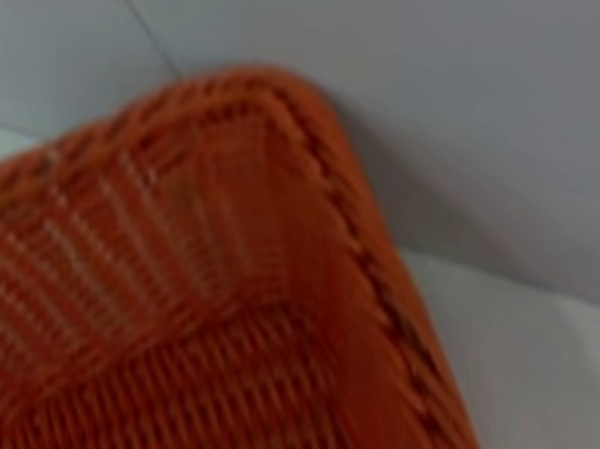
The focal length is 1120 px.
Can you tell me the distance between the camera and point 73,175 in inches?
13.75

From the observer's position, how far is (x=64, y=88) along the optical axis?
0.423 m

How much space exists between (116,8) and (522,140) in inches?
5.15

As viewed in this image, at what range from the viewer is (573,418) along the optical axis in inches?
13.38

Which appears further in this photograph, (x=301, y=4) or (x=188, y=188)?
(x=188, y=188)

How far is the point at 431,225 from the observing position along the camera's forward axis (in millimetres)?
367

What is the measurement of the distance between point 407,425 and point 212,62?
0.129 metres

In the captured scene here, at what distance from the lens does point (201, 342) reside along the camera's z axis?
395 millimetres

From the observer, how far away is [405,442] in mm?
282

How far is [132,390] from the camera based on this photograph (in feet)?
1.296

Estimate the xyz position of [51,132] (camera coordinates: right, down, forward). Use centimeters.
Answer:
(-10.8, -4.0, 48.0)

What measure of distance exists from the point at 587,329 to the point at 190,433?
13.4cm

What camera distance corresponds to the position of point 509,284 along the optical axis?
0.373m

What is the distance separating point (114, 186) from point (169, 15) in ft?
0.197

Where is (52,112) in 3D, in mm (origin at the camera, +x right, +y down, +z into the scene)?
(-101, -46, 454)

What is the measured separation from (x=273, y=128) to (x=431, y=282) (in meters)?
0.086

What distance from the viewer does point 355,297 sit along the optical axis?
30.6 centimetres

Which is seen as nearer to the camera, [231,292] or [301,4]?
[301,4]

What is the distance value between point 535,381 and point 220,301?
11.1 centimetres

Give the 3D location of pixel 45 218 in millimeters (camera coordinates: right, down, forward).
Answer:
(-82, -2, 360)
